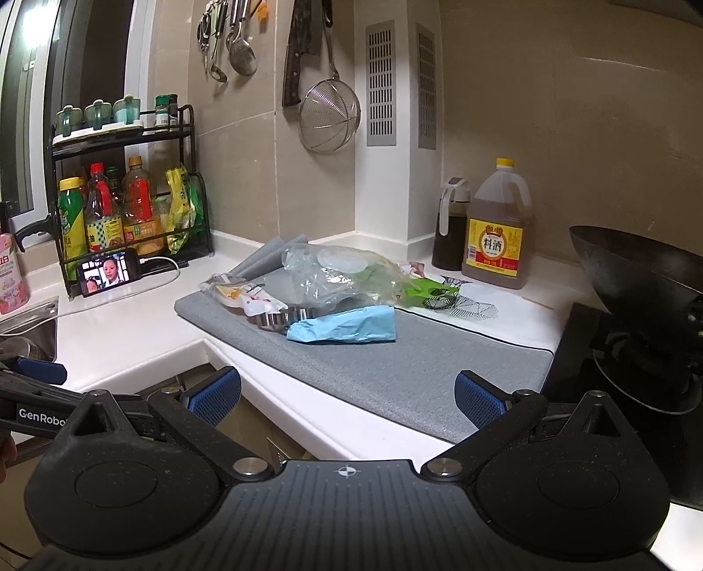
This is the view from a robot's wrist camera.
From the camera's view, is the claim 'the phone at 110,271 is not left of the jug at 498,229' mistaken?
Yes

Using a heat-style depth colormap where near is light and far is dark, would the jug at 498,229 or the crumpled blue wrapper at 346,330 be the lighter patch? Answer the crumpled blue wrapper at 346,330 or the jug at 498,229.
The crumpled blue wrapper

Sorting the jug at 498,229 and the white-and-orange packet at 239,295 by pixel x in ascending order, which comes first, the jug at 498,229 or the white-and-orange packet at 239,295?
The white-and-orange packet

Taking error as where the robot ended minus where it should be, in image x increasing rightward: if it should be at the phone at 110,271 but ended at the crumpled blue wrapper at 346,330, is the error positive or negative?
Positive

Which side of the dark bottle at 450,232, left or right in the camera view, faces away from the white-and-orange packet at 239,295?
Right

